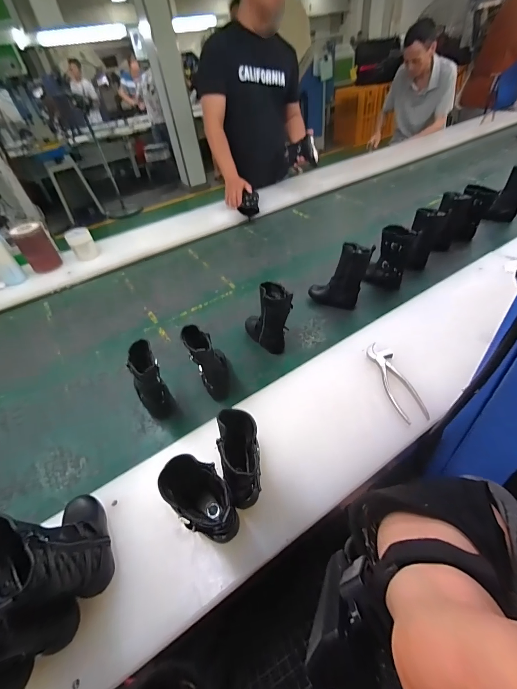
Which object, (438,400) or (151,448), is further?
(151,448)

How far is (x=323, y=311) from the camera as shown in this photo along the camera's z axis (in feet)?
2.837

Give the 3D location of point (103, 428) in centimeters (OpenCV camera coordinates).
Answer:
(-34.1, 18.4, 67.0)

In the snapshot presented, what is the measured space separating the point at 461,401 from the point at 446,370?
153 mm

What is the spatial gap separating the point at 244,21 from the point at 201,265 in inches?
41.82

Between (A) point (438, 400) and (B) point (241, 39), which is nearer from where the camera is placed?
(A) point (438, 400)

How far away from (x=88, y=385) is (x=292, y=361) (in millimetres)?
512

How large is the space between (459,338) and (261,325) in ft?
1.336

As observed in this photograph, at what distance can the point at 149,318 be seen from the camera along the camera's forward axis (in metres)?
0.925

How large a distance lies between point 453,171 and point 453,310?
1.502 metres

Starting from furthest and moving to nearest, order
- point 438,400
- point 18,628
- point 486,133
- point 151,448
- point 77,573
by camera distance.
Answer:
point 486,133
point 151,448
point 438,400
point 77,573
point 18,628

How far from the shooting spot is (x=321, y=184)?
5.327ft

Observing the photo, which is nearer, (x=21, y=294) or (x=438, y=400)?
(x=438, y=400)

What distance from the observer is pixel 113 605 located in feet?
1.314

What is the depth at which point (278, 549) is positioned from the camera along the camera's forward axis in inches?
16.61

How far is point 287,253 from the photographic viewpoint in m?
1.138

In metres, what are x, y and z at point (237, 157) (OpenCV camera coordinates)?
(-0.109, -0.966, 1.577)

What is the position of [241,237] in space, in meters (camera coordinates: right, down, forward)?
(-0.071, -0.446, 1.271)

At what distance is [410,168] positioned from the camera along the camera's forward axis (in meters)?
1.610

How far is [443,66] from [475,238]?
1789mm

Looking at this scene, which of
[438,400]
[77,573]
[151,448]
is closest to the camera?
[77,573]

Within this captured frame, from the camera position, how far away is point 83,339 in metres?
0.911

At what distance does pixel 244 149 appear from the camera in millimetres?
1560
